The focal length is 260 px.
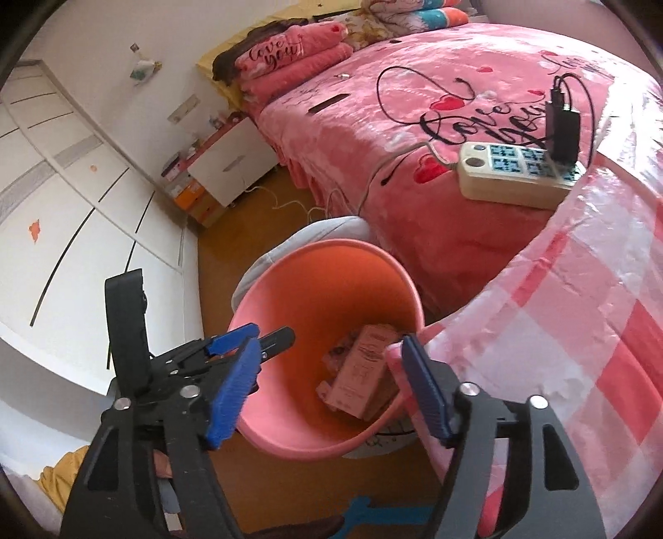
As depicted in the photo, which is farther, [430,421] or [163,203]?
[163,203]

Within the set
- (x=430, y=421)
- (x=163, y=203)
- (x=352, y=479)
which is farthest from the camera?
(x=163, y=203)

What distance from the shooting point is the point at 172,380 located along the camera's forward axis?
0.423 ft

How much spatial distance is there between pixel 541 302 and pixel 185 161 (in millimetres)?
1917

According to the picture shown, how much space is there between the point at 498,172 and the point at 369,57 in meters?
1.227

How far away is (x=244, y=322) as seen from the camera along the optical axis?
28.0 centimetres

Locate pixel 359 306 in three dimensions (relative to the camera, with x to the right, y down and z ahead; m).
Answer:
(0.034, 0.043, 0.343)

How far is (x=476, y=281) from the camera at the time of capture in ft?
0.818

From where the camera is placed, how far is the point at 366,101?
554mm

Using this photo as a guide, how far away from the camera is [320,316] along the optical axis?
0.352m

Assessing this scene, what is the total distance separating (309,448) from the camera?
17.5 cm

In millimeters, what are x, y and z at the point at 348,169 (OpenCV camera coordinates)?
(28, -206, 472)

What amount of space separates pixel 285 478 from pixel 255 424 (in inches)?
26.93

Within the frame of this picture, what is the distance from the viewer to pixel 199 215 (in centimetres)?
156.4

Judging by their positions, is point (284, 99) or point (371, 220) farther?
point (284, 99)

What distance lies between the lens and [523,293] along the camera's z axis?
0.330 ft

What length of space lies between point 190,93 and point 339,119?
157.3cm
